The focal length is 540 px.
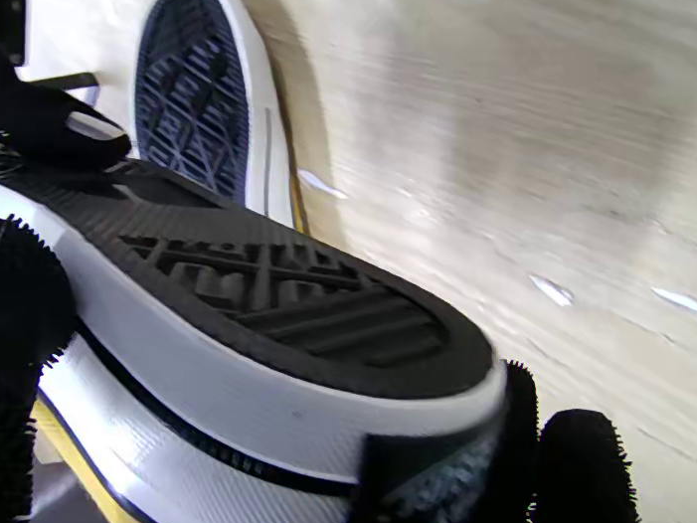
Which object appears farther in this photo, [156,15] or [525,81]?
[156,15]

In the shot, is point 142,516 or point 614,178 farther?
point 614,178

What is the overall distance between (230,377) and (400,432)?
0.03 metres

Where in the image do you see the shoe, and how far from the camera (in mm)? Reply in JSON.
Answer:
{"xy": [197, 342], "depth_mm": 71}

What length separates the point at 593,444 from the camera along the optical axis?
0.10 metres

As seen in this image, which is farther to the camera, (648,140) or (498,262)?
(498,262)

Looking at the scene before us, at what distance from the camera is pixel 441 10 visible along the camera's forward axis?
8.91 inches

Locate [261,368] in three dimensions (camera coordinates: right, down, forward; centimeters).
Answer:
(-1.2, 1.4, 7.1)

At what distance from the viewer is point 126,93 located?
1.452 feet

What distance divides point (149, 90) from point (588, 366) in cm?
25.6

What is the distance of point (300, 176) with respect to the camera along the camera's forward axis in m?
0.32

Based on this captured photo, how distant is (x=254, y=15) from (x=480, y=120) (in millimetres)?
146

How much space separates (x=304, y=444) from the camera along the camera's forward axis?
73mm

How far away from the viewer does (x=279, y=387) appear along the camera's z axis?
0.234 feet

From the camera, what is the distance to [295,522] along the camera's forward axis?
0.245ft

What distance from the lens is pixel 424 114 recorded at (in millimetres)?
248

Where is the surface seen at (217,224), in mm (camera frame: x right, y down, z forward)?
(-26, -7, 107)

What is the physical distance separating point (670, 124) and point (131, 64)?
0.37 meters
